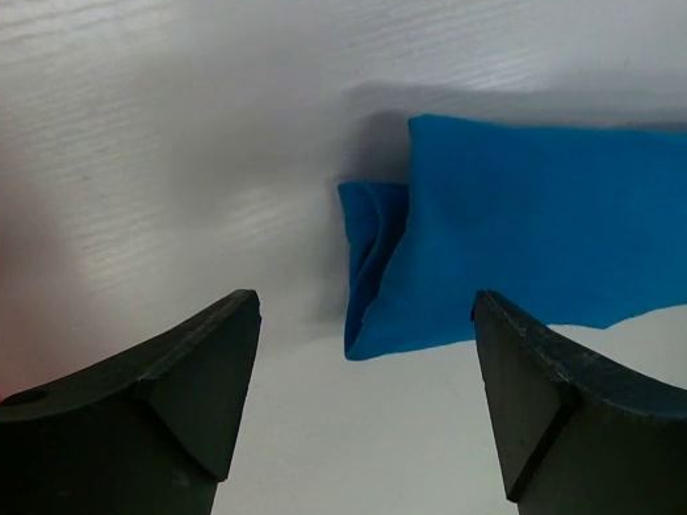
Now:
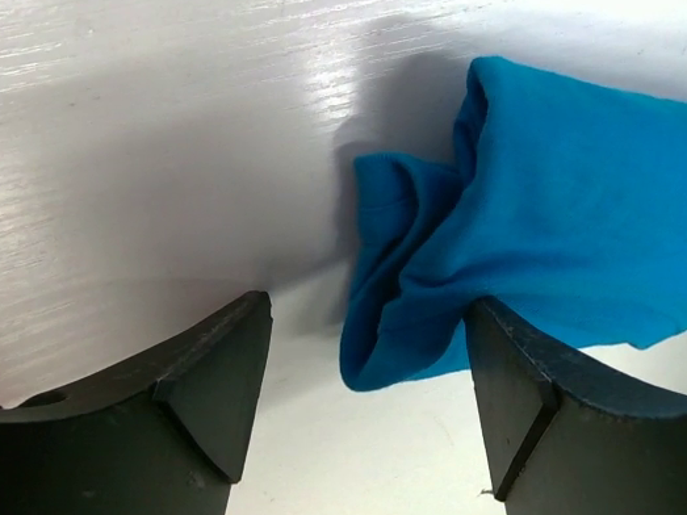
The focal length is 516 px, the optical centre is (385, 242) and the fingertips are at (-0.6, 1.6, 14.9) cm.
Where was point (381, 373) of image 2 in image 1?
[373, 346]
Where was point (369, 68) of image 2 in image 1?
[345, 123]
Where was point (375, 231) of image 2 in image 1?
[355, 233]
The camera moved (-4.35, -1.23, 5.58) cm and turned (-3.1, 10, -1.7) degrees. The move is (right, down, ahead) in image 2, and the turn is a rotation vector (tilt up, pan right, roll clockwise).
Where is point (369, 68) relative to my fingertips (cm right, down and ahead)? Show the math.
Same point in image 1: (345, 123)
Lens distortion: small
Corrected for the turn = (345, 123) rotated by (3.1, -10, 1.7) degrees = (255, 87)
Shift in x = 255 - 369 = -114 px
Pixels from centre = 255 - 385 = -130 px
Depth = (focal length * move right - pixels from centre * move ahead) / shift = (516 * (-4.35) - (-130) * 5.58) / (-114) = (-2244.6 - (-725.4)) / (-114) = -1519.2 / (-114) = 13.3 cm
Right of the camera = (x - centre x) * depth / focal length = (369 - 385) * 13.3 / 516 = -0.4 cm
Down from the camera = (y - centre y) * depth / focal length = (68 - 242) * 13.3 / 516 = -4.5 cm
From the fingertips = (right, down, depth) - fingertips = (-0.4, -4.5, 13.3) - (-0.6, 1.6, 14.9) = (0.2, -6.1, -1.6) cm
If I closed now, would that point be between the fingertips? no
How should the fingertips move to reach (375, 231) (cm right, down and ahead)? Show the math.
Same point in image 1: (355, 233)
Lens distortion: small
Corrected for the turn = (355, 233) rotated by (3.1, -10, 1.7) degrees = (263, 202)
Shift in x = 263 - 375 = -112 px
Pixels from centre = 263 - 385 = -122 px
Depth = (focal length * move right - pixels from centre * move ahead) / shift = (516 * (-4.35) - (-122) * 5.58) / (-112) = (-2244.6 - (-680.76)) / (-112) = -1563.84 / (-112) = 14.0 cm
Right of the camera = (x - centre x) * depth / focal length = (375 - 385) * 14.0 / 516 = -0.3 cm
Down from the camera = (y - centre y) * depth / focal length = (231 - 242) * 14.0 / 516 = -0.3 cm
From the fingertips = (right, down, depth) - fingertips = (-0.3, -0.3, 14.0) - (-0.6, 1.6, 14.9) = (0.3, -1.9, -0.9) cm
If I closed now, would that point be between the fingertips? no
